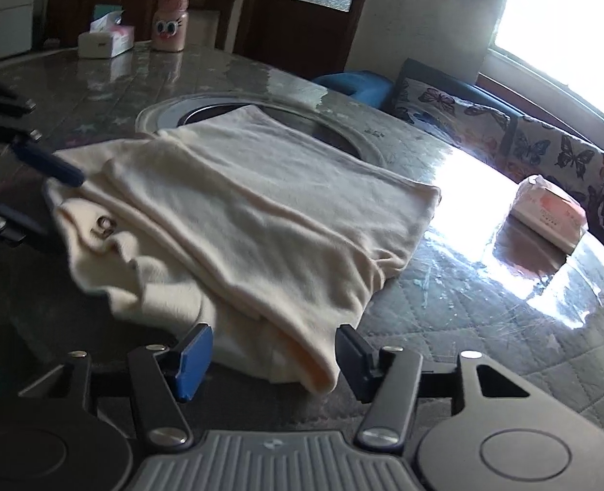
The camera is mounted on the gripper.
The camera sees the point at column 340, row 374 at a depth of 8 inches.
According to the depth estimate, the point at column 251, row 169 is 14 inches from the camera.
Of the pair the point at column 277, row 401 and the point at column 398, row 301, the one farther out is the point at column 398, row 301.
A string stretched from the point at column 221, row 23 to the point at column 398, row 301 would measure 104 inches.
